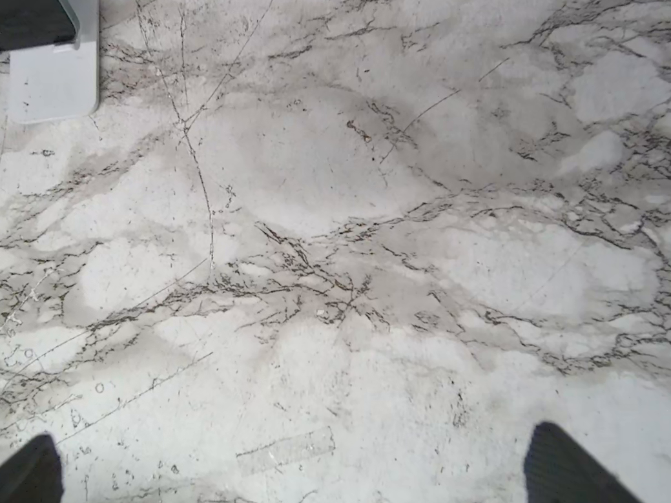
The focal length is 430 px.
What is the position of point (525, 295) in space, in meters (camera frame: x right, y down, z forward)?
(0.106, 0.022, 0.272)

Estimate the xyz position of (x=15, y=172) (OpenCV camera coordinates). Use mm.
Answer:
(-224, -51, 270)

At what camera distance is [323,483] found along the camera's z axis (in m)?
0.259

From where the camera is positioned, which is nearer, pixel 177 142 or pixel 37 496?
pixel 37 496

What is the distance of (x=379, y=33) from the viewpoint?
0.937 feet

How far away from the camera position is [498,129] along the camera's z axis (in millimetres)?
281

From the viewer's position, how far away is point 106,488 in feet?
0.833

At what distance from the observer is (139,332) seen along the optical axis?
0.861ft

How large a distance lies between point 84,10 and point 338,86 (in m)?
0.189

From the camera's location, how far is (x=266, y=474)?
0.258 m

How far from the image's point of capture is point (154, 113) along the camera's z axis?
27.6cm

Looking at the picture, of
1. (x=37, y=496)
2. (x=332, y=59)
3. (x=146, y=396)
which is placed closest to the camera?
(x=37, y=496)

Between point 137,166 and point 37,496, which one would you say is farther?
point 137,166

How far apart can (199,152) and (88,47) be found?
109 mm

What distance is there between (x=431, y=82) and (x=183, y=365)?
22.9cm

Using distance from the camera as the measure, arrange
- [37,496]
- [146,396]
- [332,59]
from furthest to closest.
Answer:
[332,59]
[146,396]
[37,496]

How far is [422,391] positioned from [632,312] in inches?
4.87

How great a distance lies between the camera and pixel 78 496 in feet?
0.830

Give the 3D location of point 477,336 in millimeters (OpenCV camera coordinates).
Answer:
(78, 44, 269)

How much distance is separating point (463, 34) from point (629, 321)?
0.186 meters

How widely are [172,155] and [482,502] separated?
26.3 cm

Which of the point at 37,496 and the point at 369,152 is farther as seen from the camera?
the point at 369,152

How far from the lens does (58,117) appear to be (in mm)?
267
